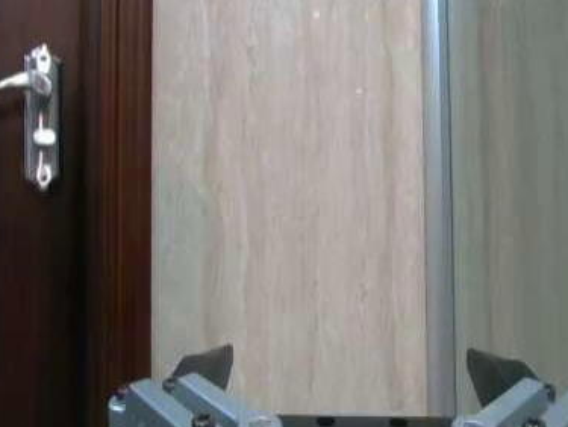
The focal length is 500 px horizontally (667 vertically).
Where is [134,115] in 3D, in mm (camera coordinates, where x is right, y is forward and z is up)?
(-185, 634, 93)

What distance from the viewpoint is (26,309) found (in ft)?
2.229

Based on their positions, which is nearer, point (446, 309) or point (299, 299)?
point (299, 299)

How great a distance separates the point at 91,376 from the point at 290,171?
0.339 meters

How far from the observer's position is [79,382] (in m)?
0.647

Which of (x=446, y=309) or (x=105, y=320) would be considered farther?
(x=446, y=309)

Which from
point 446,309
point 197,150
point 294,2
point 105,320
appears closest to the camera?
point 105,320

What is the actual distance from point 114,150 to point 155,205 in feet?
0.245

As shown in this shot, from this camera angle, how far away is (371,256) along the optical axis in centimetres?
82.1

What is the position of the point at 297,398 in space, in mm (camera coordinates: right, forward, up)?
(23, 742, -207)

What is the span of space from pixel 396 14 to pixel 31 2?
573mm

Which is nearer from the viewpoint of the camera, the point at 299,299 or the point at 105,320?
the point at 105,320

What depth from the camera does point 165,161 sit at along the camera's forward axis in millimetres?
671

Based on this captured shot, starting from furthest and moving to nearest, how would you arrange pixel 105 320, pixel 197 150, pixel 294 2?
pixel 294 2 → pixel 197 150 → pixel 105 320

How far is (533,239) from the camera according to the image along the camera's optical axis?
721 mm

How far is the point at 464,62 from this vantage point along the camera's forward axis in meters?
0.853

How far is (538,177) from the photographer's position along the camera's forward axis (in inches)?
28.13

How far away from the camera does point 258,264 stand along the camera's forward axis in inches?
28.58

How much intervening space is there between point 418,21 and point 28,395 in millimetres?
766

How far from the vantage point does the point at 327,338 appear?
0.775m

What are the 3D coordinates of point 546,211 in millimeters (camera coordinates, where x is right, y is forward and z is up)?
(393, 703, 3)

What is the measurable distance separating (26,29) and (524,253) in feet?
2.477

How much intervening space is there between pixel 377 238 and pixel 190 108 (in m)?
0.349
